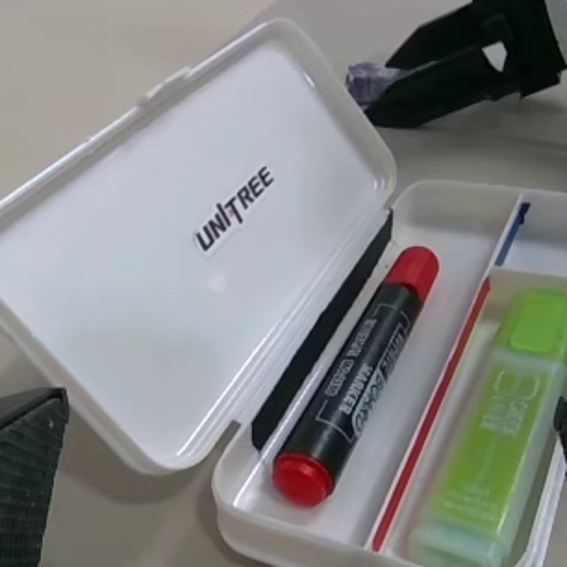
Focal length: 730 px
* **range the red marker at [358, 377] to the lime-green marker at [499, 425]:** 2 in
